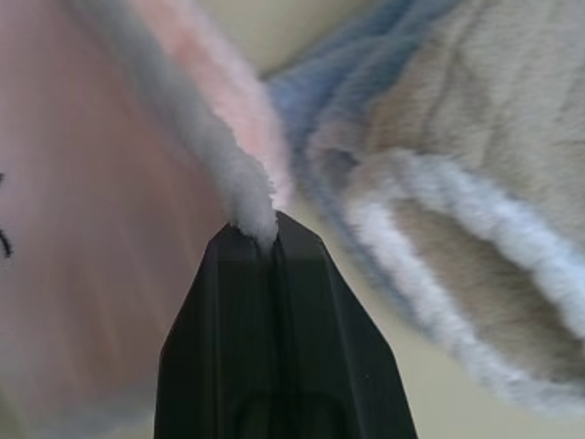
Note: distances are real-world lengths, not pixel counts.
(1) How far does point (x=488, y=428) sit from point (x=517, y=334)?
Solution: The 3D distance between point (x=517, y=334) and point (x=488, y=428) comes to 4.9 centimetres.
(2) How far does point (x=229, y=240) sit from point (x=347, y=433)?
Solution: The 3D distance between point (x=347, y=433) and point (x=229, y=240) comes to 4.2 centimetres.
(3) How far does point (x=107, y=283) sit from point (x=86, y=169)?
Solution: The 3D distance between point (x=86, y=169) and point (x=107, y=283) comes to 3.2 centimetres.
